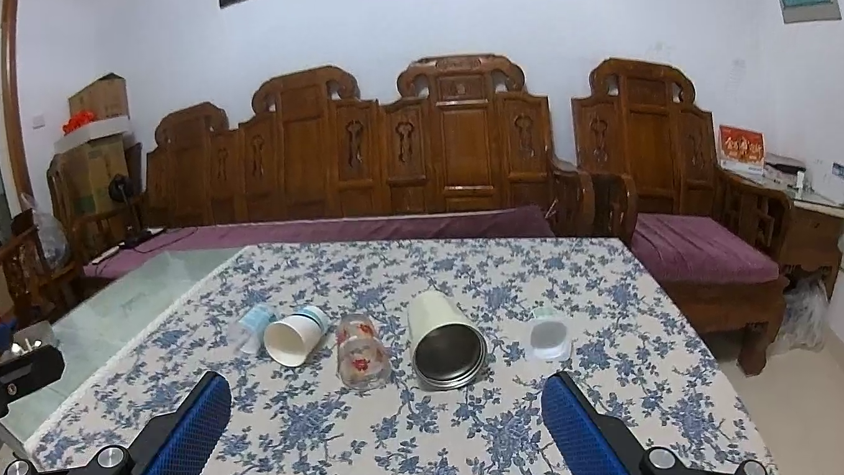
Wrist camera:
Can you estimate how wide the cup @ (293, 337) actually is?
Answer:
approximately 0.062 m
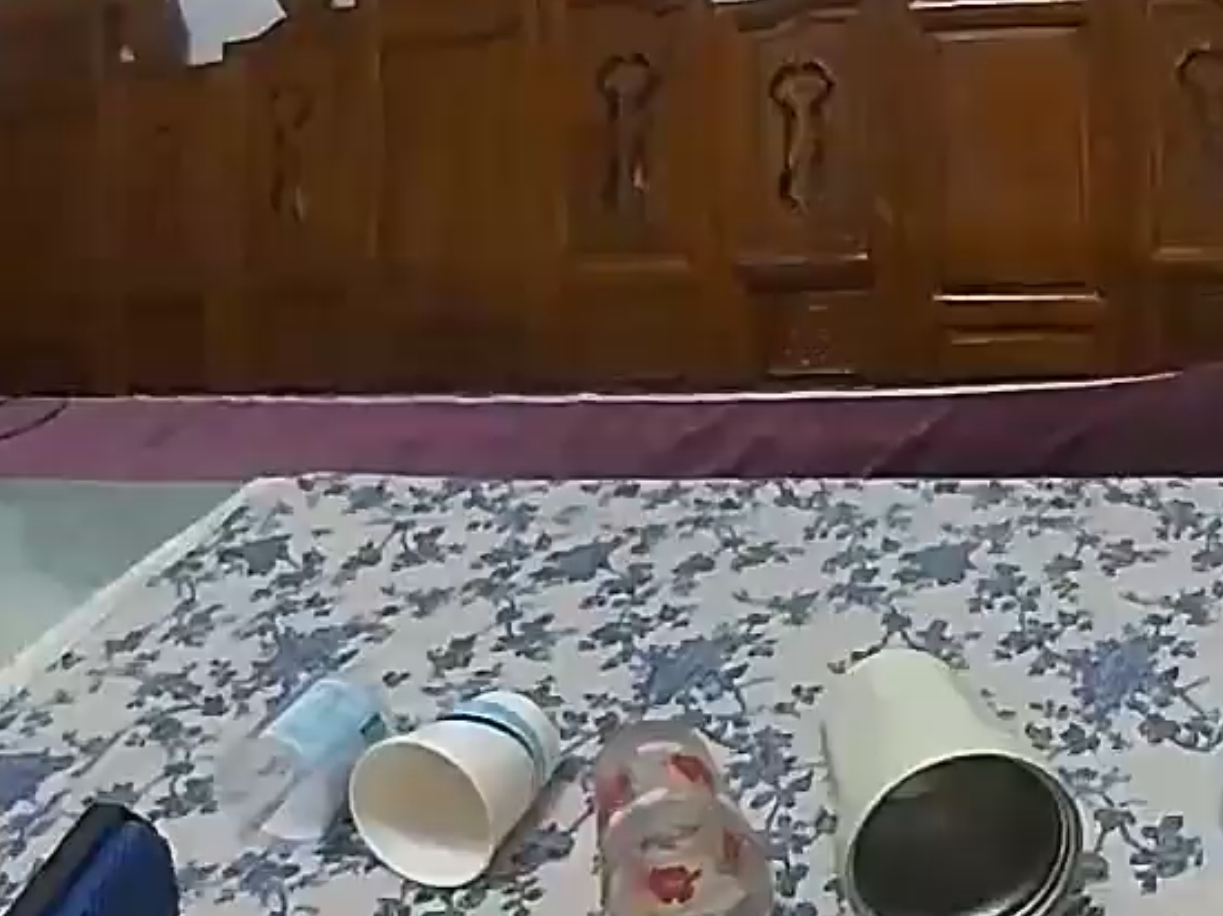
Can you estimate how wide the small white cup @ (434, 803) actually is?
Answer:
approximately 0.062 m
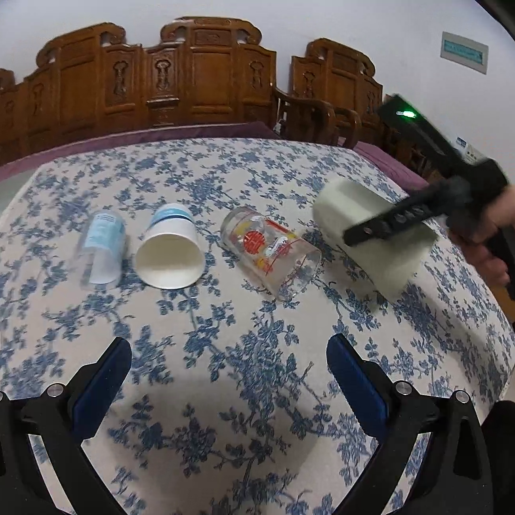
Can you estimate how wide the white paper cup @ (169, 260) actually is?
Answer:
approximately 0.065 m
